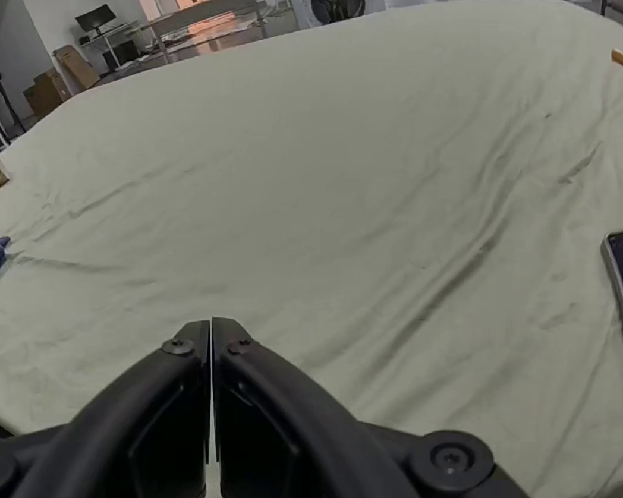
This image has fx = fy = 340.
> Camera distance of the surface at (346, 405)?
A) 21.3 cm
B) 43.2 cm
A) 21.3 cm
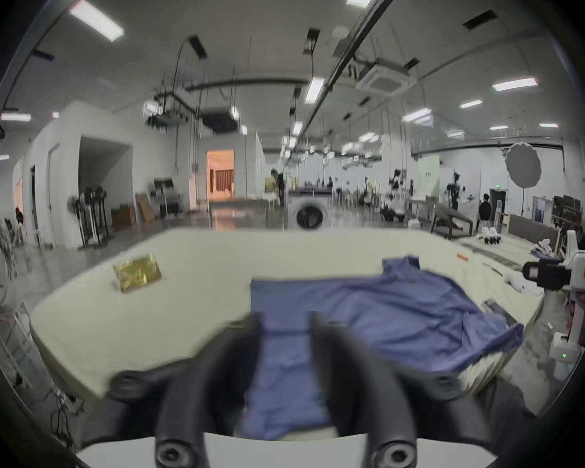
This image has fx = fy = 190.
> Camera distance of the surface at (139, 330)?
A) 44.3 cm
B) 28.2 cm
B) 28.2 cm
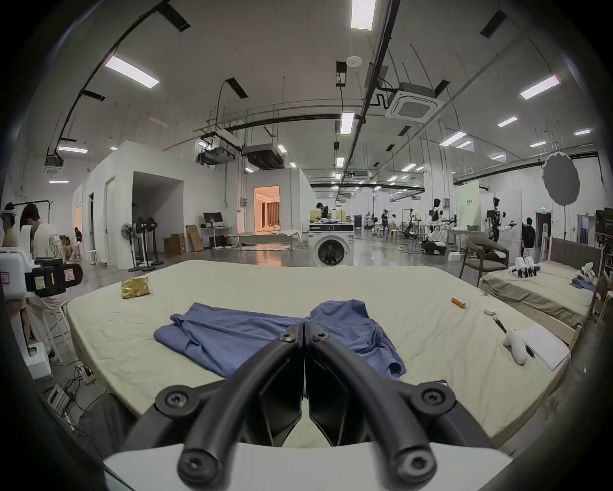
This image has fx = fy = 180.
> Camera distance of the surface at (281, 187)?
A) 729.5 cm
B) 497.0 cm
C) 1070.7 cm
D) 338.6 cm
A) 729.5 cm
